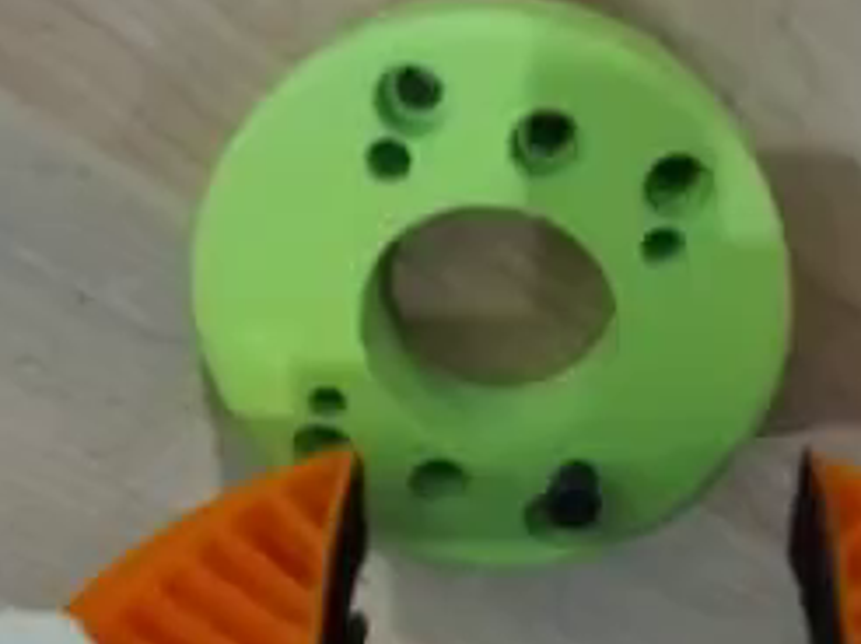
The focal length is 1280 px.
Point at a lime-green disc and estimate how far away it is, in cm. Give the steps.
Location: (488, 99)
Opposite edges: (291, 77), (702, 488)
Size in pixels = √((702 - 291)² + (488 - 77)²) = 581 px
True size ≈ 8.7 cm
Depth = focal length × true size / size in pixels = 1280 × 8.7 / 581 = 19.2 cm
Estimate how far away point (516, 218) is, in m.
0.200
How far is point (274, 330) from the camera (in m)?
0.192
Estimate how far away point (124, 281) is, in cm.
20.8
